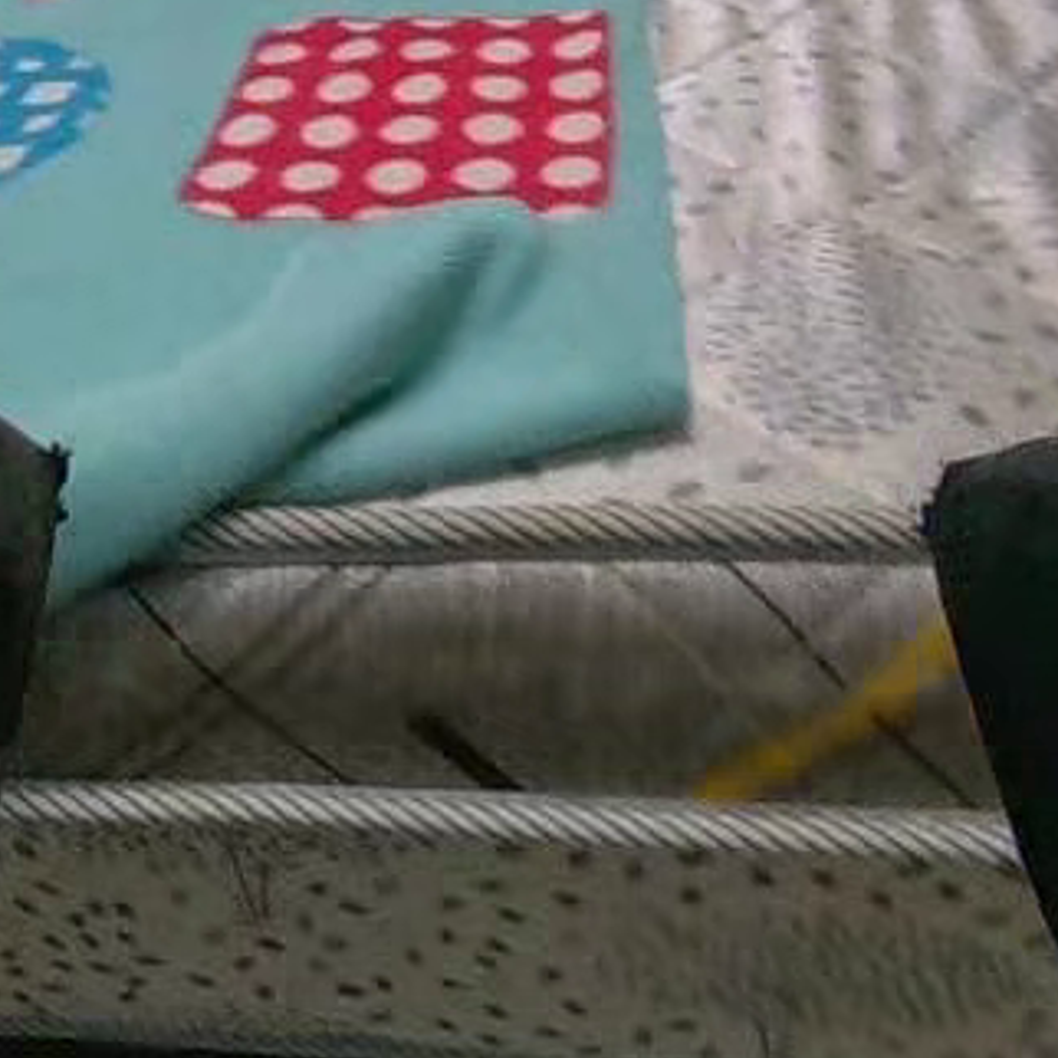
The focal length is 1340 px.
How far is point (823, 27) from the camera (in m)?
0.484
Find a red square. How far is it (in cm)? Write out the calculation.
Position in the image: (349, 119)
Opposite edges: (220, 119), (611, 112)
Span in the image = sqrt((611 - 220)**2 + (119 - 112)**2) = 391 px
Physical span ~ 13.2 cm
Distance from the camera = focal length * physical span / span in the image = 1340 * 13.2 / 391 = 45.2 cm
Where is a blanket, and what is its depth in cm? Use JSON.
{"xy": [162, 87], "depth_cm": 47.8}
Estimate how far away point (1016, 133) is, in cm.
41.7
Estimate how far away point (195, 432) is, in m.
0.305
